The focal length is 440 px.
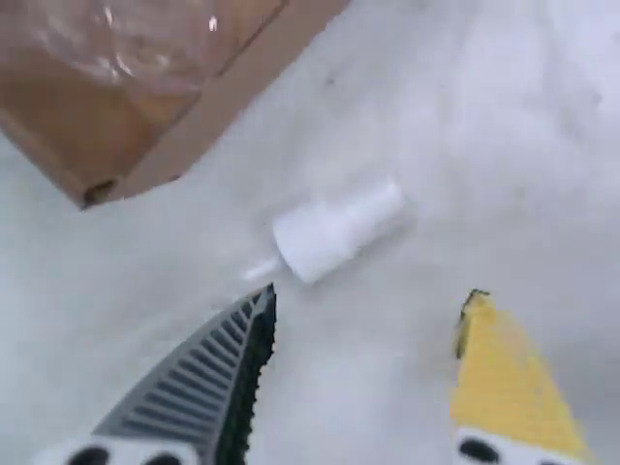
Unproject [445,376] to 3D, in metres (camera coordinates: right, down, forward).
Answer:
(0.047, 0.050, 0.153)

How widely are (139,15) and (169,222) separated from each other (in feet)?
0.212

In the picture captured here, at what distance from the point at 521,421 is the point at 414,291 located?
0.070 metres

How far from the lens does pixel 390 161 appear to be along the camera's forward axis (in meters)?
0.139

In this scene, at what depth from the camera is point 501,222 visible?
0.460ft

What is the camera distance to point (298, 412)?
0.530 ft

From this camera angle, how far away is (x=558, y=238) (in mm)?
140

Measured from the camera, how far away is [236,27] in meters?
0.133

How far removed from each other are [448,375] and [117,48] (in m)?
0.151

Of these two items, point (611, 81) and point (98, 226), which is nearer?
point (611, 81)

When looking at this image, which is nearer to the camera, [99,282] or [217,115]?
[217,115]

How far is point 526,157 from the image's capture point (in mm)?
135

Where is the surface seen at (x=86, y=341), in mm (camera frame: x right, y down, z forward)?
(-84, 40, 164)

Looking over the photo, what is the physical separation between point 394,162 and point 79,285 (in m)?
0.119

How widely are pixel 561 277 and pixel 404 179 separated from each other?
0.197 feet

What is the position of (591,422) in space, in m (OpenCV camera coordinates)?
(0.096, 0.065, 0.150)

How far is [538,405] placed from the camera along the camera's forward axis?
0.083 m

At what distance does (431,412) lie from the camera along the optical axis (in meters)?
0.156

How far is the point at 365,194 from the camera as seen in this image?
0.138 m

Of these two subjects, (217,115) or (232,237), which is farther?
(232,237)

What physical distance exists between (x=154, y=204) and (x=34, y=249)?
0.161 feet
